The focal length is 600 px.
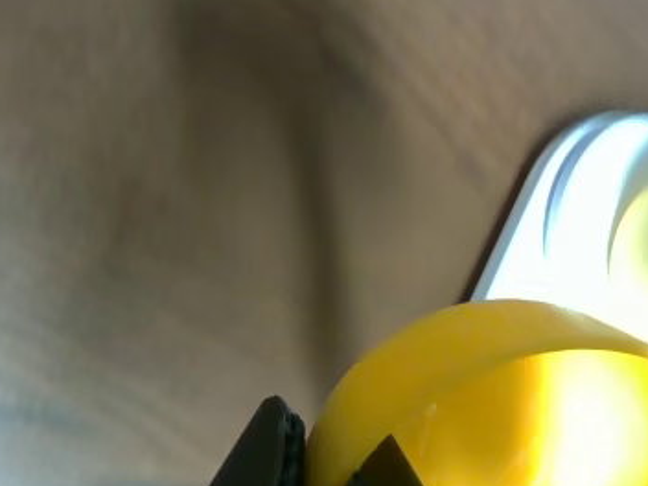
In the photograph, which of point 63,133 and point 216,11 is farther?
point 216,11

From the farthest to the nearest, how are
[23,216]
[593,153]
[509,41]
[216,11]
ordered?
[509,41] → [593,153] → [216,11] → [23,216]

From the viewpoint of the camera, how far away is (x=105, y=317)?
8.89 inches

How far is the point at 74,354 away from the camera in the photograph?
0.22 meters

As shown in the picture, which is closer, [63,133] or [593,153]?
[63,133]

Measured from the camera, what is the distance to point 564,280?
0.29 metres

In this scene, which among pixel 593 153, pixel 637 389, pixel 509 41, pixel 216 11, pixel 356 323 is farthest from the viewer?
pixel 509 41

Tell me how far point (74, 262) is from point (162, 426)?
2.82 inches

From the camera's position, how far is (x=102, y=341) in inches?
8.85

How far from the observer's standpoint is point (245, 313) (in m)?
0.25

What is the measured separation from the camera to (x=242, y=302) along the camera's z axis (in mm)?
249

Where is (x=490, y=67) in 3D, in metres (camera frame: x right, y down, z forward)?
(0.088, -0.093, 0.313)

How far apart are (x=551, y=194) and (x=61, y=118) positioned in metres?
0.22

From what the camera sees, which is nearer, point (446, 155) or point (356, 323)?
point (356, 323)

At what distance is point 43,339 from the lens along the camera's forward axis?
21.6 centimetres

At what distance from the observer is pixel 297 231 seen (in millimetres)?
261

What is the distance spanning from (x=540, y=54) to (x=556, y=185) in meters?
0.09

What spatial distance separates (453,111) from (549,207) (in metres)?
0.07

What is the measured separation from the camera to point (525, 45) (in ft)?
1.06

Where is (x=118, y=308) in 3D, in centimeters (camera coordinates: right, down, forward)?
(-7.8, 2.5, 22.8)

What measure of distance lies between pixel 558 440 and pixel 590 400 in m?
0.01

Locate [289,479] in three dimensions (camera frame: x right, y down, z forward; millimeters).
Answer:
(-4, 29, 75)

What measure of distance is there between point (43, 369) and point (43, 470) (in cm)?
3.6
